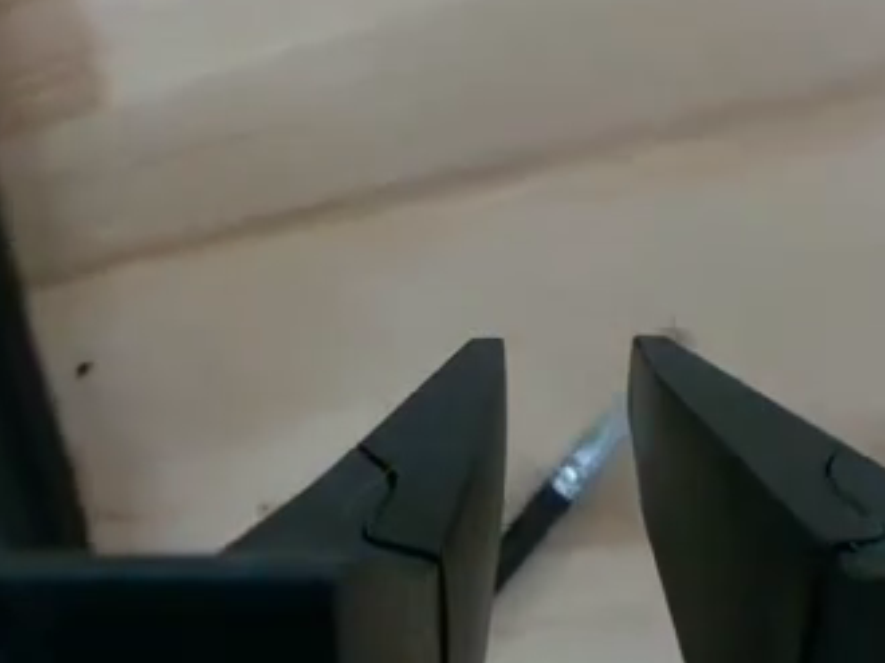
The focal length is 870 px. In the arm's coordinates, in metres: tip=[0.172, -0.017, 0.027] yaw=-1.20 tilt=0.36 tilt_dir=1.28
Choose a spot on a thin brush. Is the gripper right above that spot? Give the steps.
Thin brush: pixel (561, 487)
Where the gripper would land: (623, 296)
Gap right in the image ≈ -0.011 m
Gap up in the image ≈ -0.037 m
Image right, in the arm's axes = (cos(yaw), sin(yaw)) = (cos(-1.20), sin(-1.20)) = (0.362, -0.932)
Image up, in the arm's axes = (-sin(yaw), cos(yaw)) = (0.932, 0.362)
Move = gap right · image right + gap up · image up = -0.011 · (0.362, -0.932) + (-0.037) · (0.932, 0.362) = (-0.038, -0.003) m
Target = tip + move = (0.172, -0.017) + (-0.038, -0.003) = (0.134, -0.020) m
Length of the move = √((-0.038)² + (-0.003)²) = 0.038 m
Lined up (within 0.02 m)? 0.038 ≥ 0.02, so no
